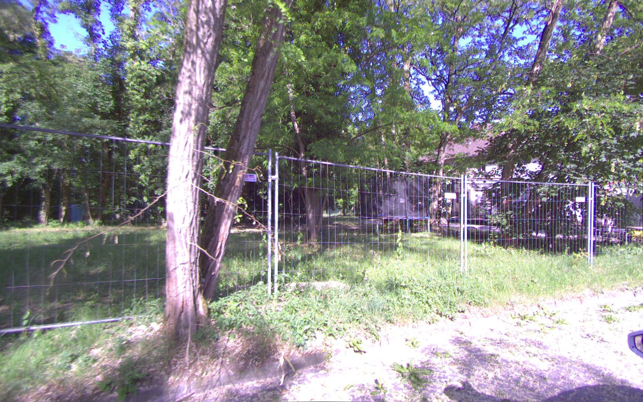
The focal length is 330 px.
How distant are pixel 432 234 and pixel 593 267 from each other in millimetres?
7760

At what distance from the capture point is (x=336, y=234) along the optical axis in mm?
13793

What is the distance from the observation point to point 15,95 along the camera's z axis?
17.0 meters

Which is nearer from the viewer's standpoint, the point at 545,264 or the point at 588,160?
the point at 545,264

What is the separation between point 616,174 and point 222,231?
8.23 metres

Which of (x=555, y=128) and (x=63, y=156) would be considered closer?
(x=555, y=128)

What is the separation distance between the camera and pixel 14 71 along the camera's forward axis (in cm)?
284

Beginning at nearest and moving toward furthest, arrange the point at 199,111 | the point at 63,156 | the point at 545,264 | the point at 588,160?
the point at 199,111 → the point at 545,264 → the point at 588,160 → the point at 63,156

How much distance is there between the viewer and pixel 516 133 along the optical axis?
407 inches

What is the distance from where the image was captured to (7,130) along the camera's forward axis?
17504 mm

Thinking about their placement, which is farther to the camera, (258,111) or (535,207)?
(535,207)

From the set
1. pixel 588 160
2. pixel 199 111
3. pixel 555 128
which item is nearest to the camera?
pixel 199 111

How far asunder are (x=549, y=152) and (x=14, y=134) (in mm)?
22844

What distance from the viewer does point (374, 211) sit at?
51.1 feet

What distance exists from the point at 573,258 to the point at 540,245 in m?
3.46

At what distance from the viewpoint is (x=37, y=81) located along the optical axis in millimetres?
2823

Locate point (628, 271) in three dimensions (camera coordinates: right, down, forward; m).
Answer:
(6.01, 1.28, 6.51)

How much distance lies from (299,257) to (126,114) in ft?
68.5

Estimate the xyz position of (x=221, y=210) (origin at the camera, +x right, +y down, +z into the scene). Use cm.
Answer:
(-106, 7, 339)

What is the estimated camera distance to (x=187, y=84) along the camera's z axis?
244 cm

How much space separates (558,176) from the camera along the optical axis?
9.82 m

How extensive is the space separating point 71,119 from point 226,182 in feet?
56.7

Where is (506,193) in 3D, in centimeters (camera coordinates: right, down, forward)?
(570, -31, 1033)
